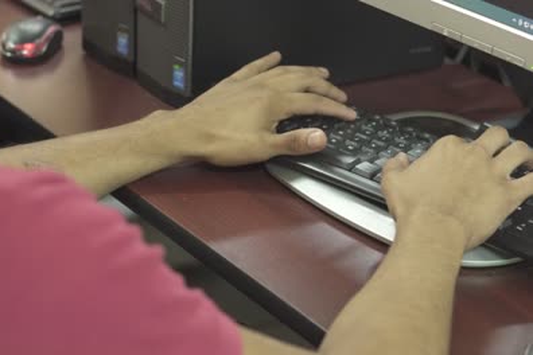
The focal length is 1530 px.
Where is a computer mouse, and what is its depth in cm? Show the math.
Pixel: (31, 41)
Endpoints: (0, 47), (62, 32)
Size in the image = √((62 − 0)² + (47 − 32)²) = 64 px
True size ≈ 8.7 cm
Depth = focal length × true size ÷ size in the image = 1530 × 8.7 ÷ 64 = 208.0 cm
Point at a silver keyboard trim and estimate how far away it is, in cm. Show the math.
Pixel: (369, 215)
Endpoints: (267, 170), (520, 261)
Size in the image = √((520 − 267)² + (261 − 170)²) = 269 px
True size ≈ 29.8 cm
Depth = focal length × true size ÷ size in the image = 1530 × 29.8 ÷ 269 = 169.5 cm
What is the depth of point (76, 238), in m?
1.266
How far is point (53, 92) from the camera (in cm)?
201.4
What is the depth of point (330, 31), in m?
2.010
